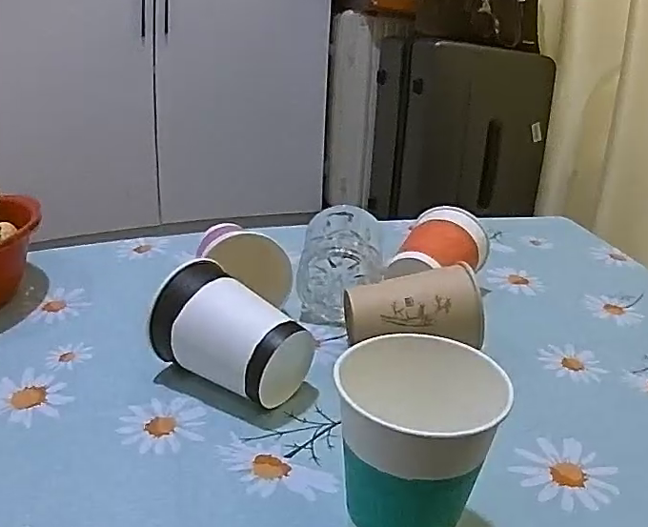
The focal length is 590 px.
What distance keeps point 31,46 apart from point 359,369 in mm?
1589

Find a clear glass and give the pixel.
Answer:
(334, 263)

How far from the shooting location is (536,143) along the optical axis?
1.42 m

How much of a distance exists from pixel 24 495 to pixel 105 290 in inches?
10.09

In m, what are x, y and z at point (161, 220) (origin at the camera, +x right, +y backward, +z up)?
(-0.492, -1.755, 0.142)

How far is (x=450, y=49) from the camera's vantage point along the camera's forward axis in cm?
126.5

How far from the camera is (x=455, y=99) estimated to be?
132.1 centimetres

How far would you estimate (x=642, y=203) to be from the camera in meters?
1.18

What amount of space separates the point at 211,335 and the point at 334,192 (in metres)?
1.51

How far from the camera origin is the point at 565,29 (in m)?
1.30

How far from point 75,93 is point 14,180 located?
0.31 meters

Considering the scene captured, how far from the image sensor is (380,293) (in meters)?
0.40

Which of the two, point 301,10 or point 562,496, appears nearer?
point 562,496

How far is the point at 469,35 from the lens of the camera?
1.31 meters

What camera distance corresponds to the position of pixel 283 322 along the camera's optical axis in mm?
352

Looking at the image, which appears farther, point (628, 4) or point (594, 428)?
point (628, 4)

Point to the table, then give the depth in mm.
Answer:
(147, 506), 278 mm

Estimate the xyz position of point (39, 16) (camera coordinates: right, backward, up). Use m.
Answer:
(-0.774, -1.405, 0.721)
